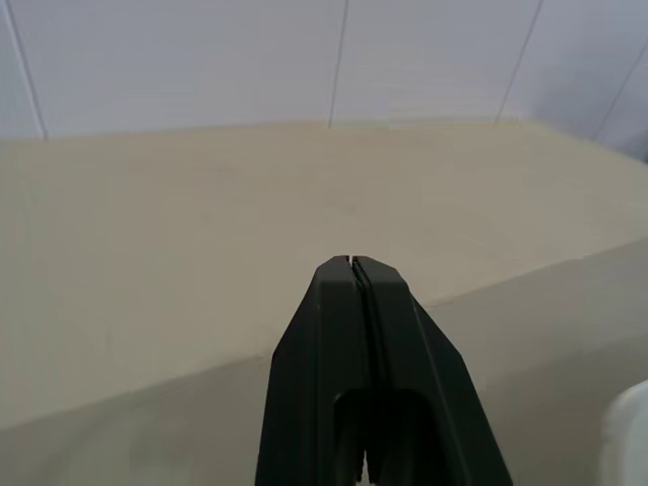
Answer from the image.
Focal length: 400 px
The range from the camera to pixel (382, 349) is 6.3 cm.
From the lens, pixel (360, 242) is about 34.3 cm away.
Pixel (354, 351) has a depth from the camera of 6.3 cm.
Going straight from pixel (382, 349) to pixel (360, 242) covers 28.2 cm.
